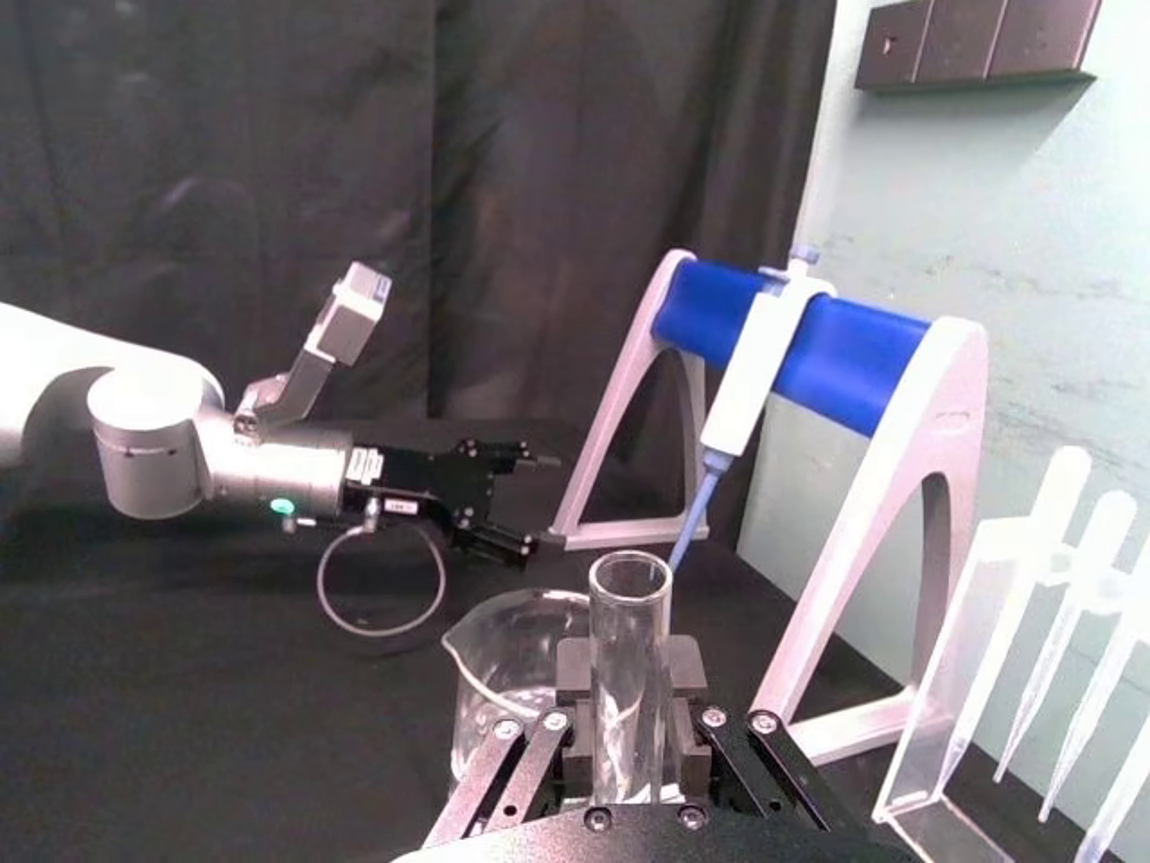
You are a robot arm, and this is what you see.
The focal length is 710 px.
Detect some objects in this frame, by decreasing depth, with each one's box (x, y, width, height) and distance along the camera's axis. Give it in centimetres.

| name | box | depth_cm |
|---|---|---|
| black curtain | [0, 0, 834, 428] | 73.0 |
| glass beaker | [442, 590, 147, 190] | 34.9 |
| plastic transfer pipette | [938, 446, 153, 341] | 31.7 |
| plastic transfer pipette | [994, 491, 142, 291] | 30.2 |

